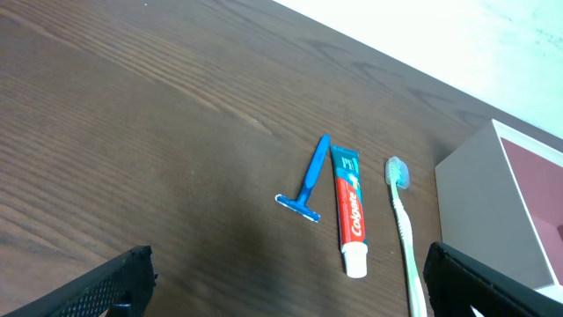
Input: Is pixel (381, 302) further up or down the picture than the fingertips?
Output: Down.
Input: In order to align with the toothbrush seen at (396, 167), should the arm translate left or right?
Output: Right.
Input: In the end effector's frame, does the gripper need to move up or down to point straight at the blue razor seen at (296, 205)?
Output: Down.
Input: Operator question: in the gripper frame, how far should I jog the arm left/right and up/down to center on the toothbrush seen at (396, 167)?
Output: Right by 13.1 cm, down by 8.3 cm.
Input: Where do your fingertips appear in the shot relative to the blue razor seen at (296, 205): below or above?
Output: Below.
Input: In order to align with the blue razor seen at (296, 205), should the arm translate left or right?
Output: Right.
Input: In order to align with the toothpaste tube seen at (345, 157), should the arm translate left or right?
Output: Right.
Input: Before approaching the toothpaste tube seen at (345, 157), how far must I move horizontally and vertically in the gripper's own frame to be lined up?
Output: Right by 6.8 cm, down by 6.5 cm.
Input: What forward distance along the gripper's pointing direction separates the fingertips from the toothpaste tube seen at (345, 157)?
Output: 21.4 cm.
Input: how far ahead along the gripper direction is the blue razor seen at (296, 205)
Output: 14.5 cm.
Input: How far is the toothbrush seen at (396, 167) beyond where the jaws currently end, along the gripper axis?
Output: 22.3 cm.
